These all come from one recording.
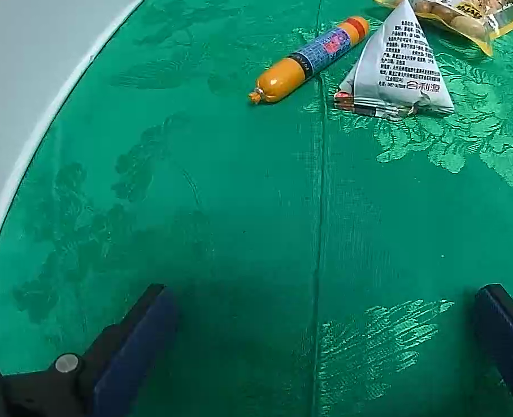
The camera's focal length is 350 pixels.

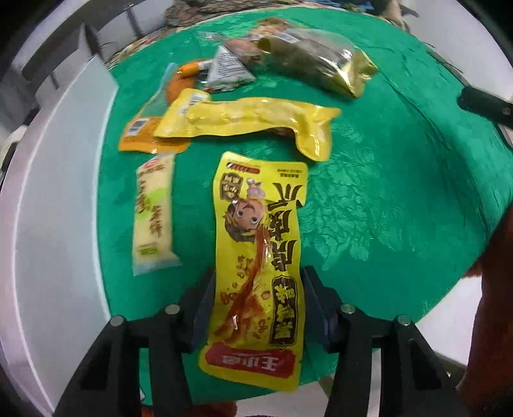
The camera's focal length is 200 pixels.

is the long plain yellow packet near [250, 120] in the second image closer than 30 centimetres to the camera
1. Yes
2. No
1
